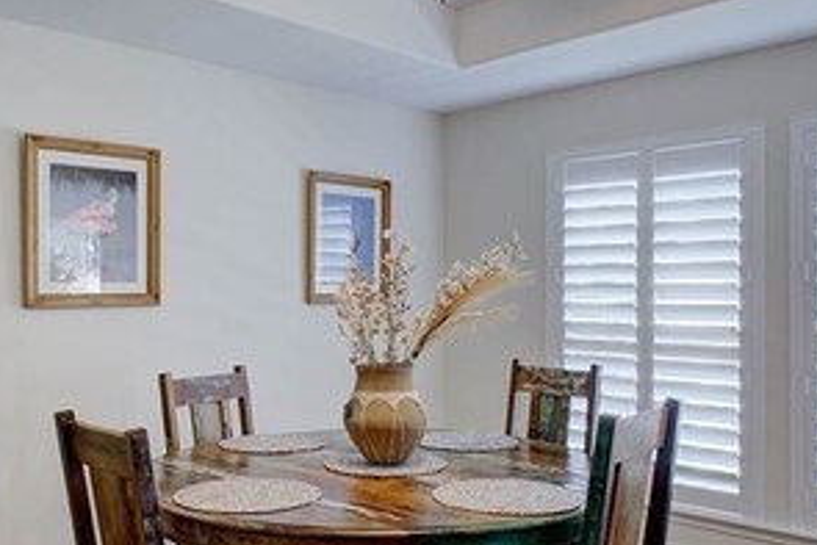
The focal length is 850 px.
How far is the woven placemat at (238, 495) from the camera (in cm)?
217.4
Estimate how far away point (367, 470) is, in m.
2.578
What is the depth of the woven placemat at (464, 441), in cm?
295.2
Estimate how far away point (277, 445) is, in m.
2.928
